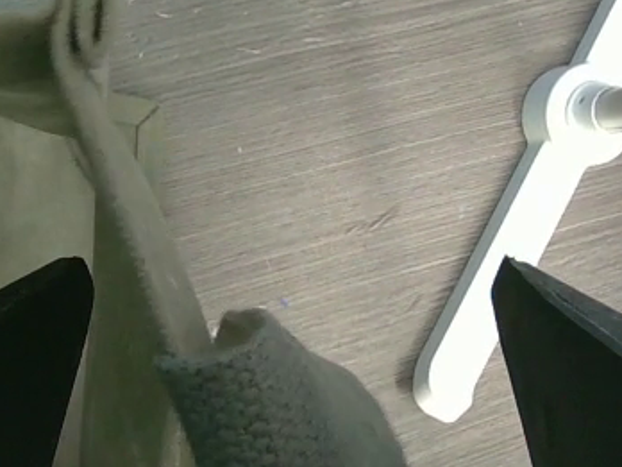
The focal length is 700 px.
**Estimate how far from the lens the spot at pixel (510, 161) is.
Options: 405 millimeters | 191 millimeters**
405 millimeters

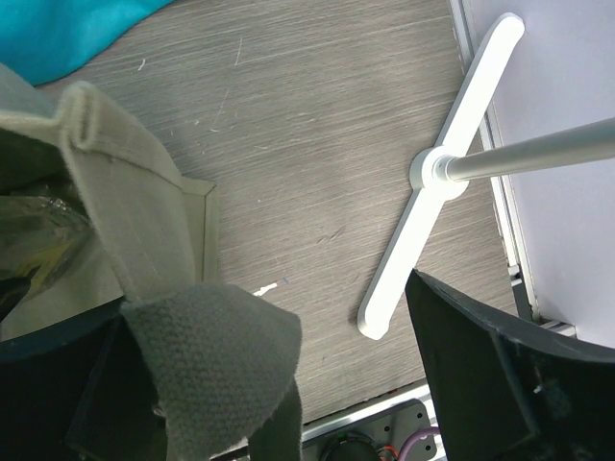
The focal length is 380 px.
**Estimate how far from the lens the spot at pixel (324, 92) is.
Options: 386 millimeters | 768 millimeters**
386 millimeters

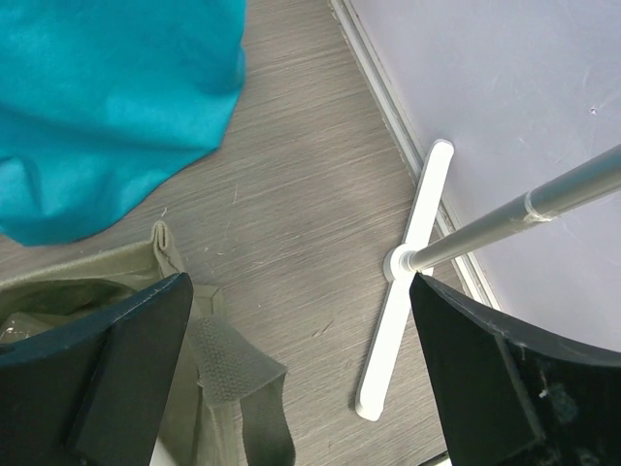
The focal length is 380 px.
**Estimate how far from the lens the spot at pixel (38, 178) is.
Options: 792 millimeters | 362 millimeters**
362 millimeters

